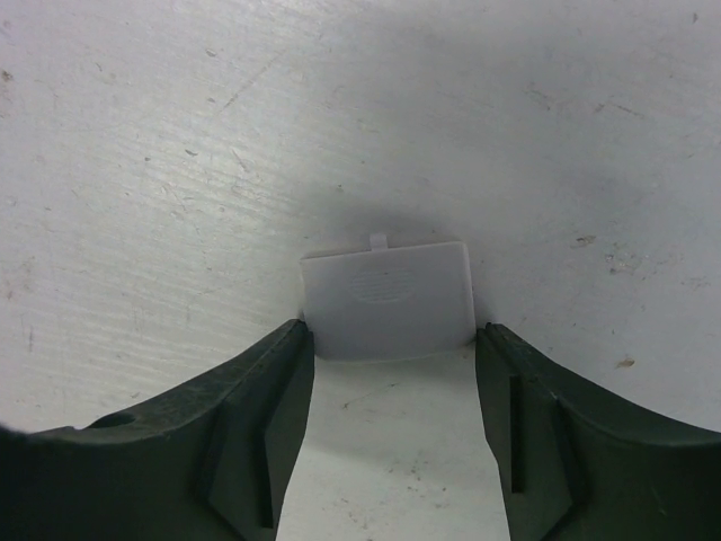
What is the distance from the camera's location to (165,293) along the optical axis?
0.152 meters

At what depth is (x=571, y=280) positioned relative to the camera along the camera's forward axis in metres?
0.137

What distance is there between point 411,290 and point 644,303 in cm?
7.0

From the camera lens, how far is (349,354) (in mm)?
147

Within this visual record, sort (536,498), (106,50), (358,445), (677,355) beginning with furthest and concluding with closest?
(358,445) > (677,355) > (106,50) > (536,498)

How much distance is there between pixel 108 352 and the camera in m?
0.163

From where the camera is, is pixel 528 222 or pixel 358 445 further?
pixel 358 445

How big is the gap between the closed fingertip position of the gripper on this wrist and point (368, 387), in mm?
24

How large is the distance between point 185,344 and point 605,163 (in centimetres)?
13.4

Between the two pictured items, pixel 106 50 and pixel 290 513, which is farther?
pixel 290 513

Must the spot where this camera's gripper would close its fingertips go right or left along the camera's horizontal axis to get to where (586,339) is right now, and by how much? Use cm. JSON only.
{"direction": "right", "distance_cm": 5.9}

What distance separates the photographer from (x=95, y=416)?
0.176 m

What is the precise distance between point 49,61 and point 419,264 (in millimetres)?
106

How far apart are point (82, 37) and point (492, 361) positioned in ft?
0.424

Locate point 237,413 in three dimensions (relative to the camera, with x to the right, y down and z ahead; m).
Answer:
(-0.021, 0.025, 0.087)

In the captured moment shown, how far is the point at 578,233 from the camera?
0.429ft

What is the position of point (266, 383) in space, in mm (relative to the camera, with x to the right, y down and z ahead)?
(-20, 24, 105)

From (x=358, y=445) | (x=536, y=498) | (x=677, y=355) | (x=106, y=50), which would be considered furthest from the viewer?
(x=358, y=445)

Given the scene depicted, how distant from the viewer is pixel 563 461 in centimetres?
7.3

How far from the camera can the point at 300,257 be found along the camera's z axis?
0.142 meters

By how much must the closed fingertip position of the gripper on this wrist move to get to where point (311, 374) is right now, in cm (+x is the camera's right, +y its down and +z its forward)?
(-2.5, 1.4, 0.6)

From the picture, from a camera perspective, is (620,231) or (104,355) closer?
(620,231)

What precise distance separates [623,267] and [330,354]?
0.292 feet

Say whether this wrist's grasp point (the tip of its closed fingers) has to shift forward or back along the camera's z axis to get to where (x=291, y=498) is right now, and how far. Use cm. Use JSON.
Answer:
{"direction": "forward", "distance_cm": 3.6}

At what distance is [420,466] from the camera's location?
0.172m

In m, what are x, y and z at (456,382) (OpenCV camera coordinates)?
(0.031, 0.036, 0.156)

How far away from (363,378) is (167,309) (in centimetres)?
6.4
